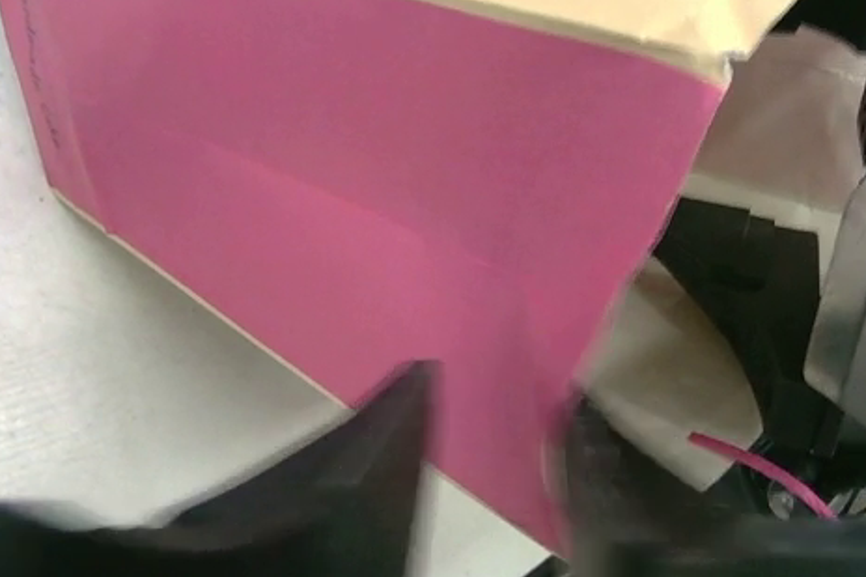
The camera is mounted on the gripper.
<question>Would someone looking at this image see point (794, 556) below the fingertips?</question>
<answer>yes</answer>
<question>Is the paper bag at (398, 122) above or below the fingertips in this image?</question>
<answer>above</answer>
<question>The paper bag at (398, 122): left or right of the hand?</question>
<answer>left</answer>
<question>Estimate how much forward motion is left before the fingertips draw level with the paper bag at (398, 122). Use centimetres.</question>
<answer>2.1</answer>
